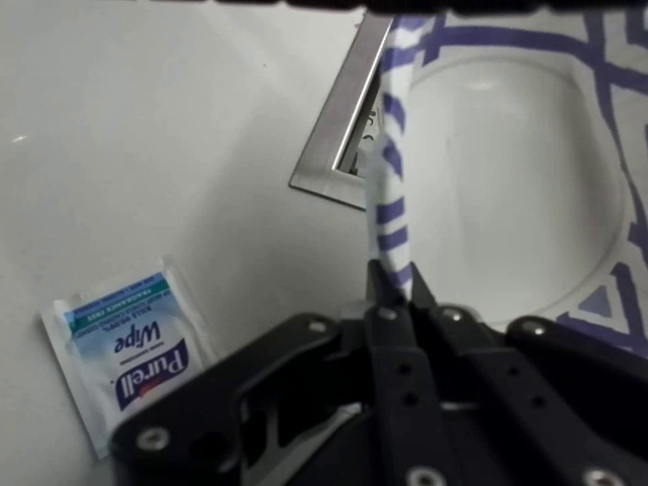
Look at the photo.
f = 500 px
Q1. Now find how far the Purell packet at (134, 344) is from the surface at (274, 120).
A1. Around 13.1 centimetres, point to point.

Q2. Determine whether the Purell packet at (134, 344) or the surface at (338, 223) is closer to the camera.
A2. The Purell packet at (134, 344) is closest.

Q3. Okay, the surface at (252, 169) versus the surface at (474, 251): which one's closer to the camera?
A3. The surface at (474, 251) is closer to the camera.

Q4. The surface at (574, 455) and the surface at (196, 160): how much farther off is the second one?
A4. Around 15.5 centimetres, I think.

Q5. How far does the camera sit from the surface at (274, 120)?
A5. It's roughly 25.1 centimetres from the lens.

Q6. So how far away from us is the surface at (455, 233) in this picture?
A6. 19.3 centimetres from the camera.

